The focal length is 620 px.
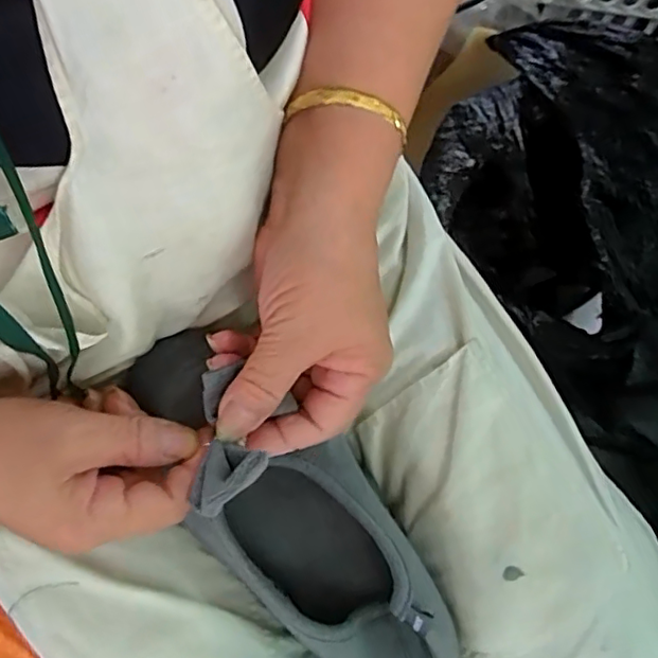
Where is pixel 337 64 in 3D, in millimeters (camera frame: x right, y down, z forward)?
(4, -121, 289)

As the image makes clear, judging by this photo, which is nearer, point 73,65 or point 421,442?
point 73,65

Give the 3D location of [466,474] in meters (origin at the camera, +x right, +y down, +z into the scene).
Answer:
(0.076, 0.080, 0.340)

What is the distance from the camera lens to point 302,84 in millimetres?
294

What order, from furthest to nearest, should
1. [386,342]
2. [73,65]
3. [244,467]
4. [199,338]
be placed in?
[199,338], [386,342], [244,467], [73,65]

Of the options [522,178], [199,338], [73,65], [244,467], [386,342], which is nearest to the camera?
[73,65]

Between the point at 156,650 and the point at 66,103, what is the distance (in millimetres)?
253

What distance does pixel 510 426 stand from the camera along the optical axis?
34.6cm

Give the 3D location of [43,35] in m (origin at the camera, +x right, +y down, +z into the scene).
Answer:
(-0.080, -0.082, 0.174)

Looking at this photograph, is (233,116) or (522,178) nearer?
(233,116)

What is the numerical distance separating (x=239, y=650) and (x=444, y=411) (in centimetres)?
16.6

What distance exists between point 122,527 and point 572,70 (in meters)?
0.590

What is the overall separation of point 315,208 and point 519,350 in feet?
0.568

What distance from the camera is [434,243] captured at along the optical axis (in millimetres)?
379

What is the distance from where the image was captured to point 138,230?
0.246 m

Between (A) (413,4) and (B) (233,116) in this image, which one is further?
(A) (413,4)

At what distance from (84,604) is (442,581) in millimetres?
194

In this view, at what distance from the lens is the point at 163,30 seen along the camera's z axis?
18.3 cm

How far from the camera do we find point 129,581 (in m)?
0.315

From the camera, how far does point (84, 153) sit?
0.208 meters

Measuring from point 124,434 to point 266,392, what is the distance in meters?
0.070

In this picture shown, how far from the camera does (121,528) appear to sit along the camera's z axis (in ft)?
0.878

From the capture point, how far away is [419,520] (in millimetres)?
349
